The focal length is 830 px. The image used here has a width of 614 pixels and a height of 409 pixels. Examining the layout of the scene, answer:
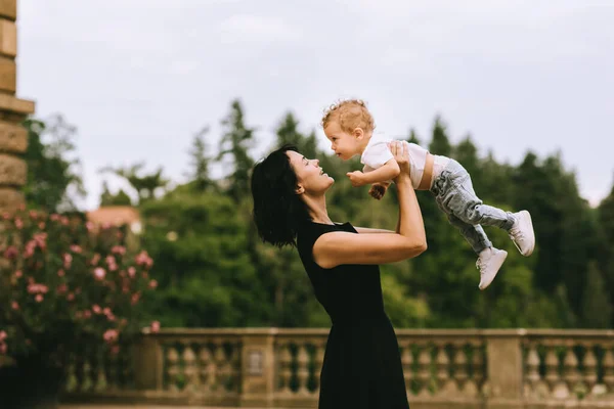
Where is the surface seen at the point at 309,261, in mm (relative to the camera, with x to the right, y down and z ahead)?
(11, 237, 3484)

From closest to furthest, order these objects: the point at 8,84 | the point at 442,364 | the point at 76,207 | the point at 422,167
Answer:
the point at 422,167
the point at 8,84
the point at 442,364
the point at 76,207

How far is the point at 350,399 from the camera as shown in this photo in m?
3.44

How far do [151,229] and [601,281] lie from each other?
26.4 meters

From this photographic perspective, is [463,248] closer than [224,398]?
No

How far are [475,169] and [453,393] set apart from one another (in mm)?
36766

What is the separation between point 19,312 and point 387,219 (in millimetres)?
33194

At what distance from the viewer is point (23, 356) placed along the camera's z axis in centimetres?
978

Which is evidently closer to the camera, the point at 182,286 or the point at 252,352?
the point at 252,352

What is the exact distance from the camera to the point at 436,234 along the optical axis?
44.1 m

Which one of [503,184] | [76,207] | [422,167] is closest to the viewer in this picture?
[422,167]

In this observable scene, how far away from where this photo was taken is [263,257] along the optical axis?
40.8 metres

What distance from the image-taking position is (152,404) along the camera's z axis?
488 inches

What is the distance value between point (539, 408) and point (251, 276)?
2908 cm

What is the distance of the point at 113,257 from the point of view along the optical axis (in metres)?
10.6

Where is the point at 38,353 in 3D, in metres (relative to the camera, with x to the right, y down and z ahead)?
(-3.19, 1.77, 9.90)

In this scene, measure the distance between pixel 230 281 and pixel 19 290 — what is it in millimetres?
30663

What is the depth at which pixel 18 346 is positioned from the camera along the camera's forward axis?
368 inches

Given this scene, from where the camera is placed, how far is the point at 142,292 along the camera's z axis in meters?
11.0

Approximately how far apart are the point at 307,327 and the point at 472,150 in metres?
21.4

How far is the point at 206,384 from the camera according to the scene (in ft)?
41.5

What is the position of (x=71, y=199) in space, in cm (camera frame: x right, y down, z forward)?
(-1099, -21, 3884)

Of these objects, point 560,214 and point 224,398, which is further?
point 560,214
